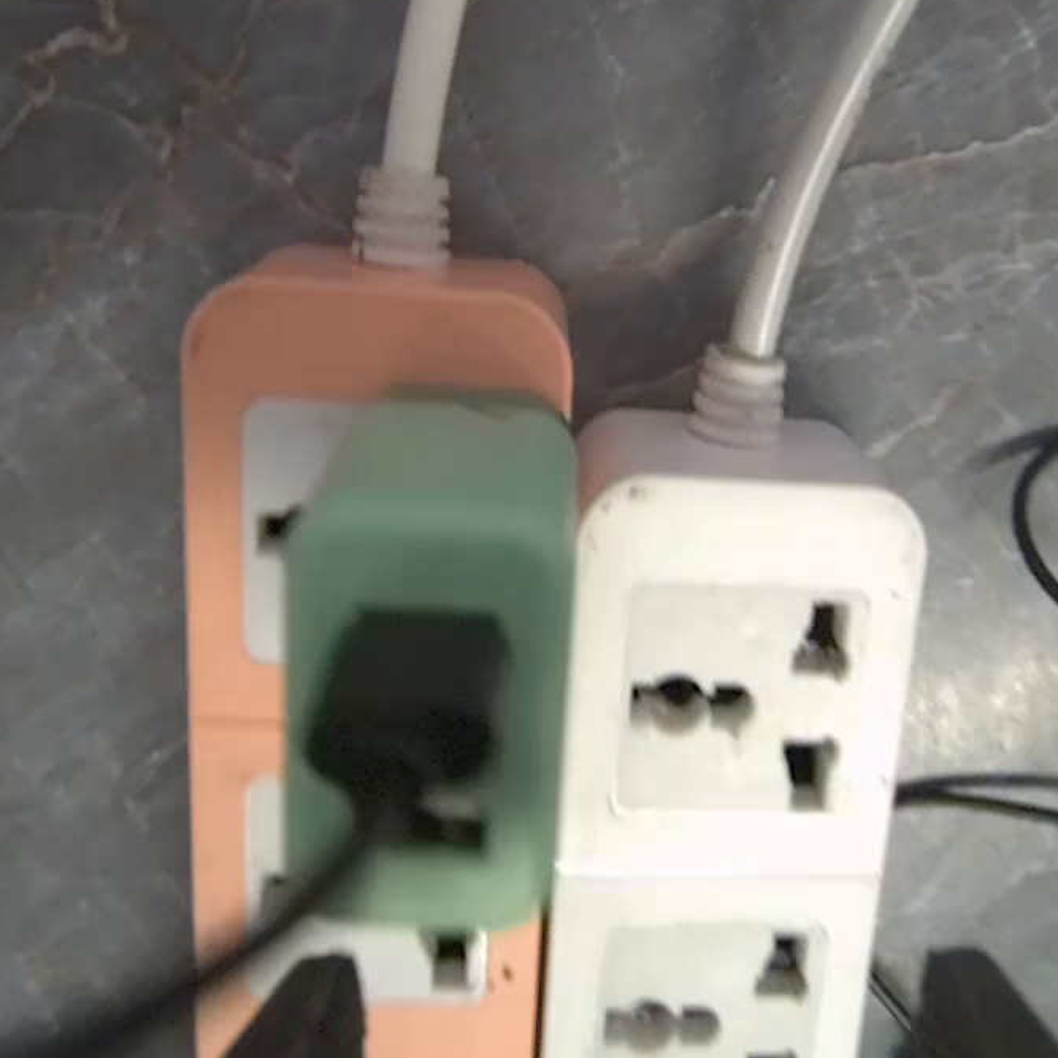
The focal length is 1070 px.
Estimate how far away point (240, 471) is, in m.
0.135
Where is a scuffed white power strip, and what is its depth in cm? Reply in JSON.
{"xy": [749, 559], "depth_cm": 13.3}
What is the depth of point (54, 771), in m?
0.175
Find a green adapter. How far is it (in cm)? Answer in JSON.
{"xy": [432, 546], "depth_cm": 9.6}
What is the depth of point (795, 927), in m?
0.144
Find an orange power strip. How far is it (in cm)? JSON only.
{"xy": [314, 333], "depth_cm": 13.2}
